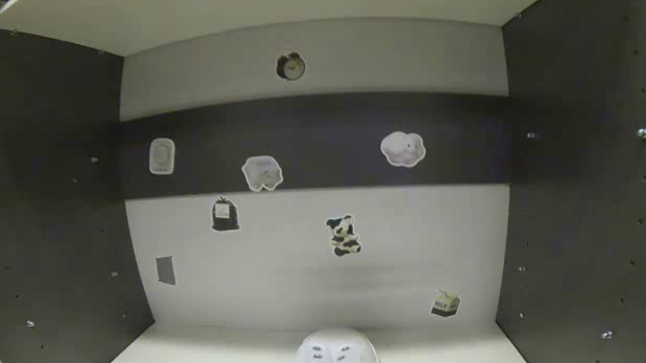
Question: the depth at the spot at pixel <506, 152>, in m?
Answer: 0.235 m

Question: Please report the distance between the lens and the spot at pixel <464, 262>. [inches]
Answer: 9.8 in

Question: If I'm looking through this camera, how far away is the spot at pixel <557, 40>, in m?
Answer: 0.149 m

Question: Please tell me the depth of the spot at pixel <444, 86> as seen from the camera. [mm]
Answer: 241 mm

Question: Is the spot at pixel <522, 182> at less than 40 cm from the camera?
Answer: yes

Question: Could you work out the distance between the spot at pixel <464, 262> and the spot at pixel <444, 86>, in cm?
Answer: 16.4 cm

